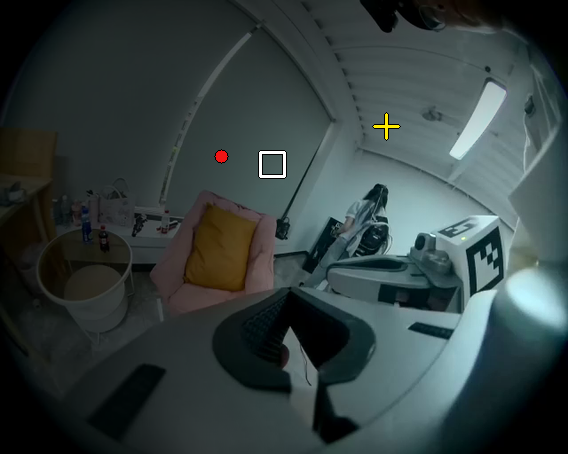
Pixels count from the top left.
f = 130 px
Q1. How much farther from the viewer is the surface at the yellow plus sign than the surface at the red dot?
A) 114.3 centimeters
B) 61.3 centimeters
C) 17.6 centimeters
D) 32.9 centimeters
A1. B)

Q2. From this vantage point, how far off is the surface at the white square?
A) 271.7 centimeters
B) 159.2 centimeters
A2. B)

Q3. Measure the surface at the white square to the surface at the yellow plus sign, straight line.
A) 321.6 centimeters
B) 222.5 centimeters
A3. B)

